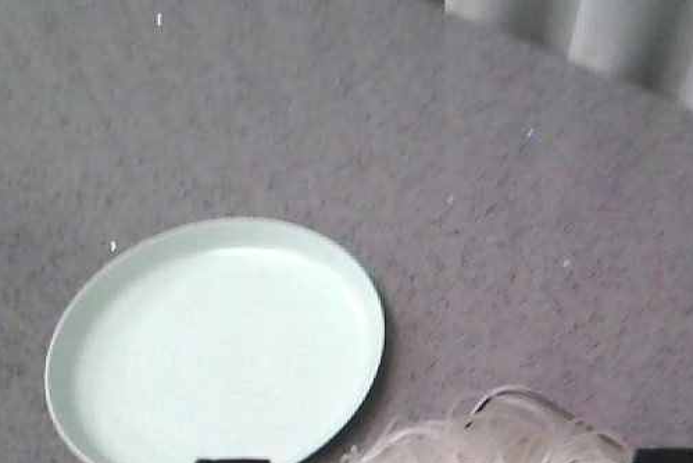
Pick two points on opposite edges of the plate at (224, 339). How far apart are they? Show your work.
Actual span: about 18.4 cm
Opposite edges: (44, 381), (382, 321)
Span in pixels = sqrt((382 - 44)^2 + (381 - 321)^2) = 343 px
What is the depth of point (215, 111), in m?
0.524
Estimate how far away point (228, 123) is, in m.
0.517
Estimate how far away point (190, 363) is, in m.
0.398
